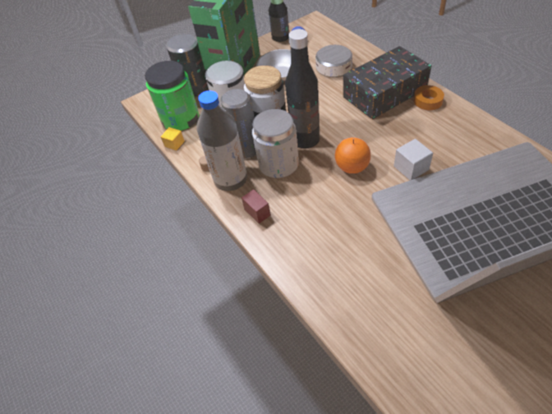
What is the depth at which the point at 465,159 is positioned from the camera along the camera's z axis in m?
0.833

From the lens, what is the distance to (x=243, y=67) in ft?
3.377

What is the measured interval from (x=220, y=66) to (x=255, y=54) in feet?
0.657

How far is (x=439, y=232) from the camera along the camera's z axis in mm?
724

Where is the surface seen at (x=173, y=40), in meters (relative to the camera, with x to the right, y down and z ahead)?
(-0.214, -0.349, 0.956)

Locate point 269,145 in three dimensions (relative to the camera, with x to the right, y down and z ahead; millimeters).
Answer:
(-10, -106, 780)

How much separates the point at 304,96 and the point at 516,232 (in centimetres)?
42.3

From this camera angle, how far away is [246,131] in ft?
2.734

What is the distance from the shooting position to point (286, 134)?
0.773m

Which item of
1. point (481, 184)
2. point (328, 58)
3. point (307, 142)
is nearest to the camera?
point (481, 184)

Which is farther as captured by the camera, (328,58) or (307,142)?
(328,58)

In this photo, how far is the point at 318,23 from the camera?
3.850 feet

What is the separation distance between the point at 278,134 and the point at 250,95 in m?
0.102

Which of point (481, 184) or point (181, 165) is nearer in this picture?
point (481, 184)

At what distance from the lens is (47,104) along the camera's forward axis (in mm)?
2267

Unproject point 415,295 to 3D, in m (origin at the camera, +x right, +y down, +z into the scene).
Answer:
(0.213, 0.135, 0.675)

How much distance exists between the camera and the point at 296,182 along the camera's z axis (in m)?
0.840

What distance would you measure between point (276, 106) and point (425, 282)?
0.408 meters

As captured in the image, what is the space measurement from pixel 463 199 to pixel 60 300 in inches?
54.08

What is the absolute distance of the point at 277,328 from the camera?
1422mm

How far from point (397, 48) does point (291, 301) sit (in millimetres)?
614

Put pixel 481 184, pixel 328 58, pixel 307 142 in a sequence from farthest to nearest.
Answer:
pixel 328 58
pixel 307 142
pixel 481 184
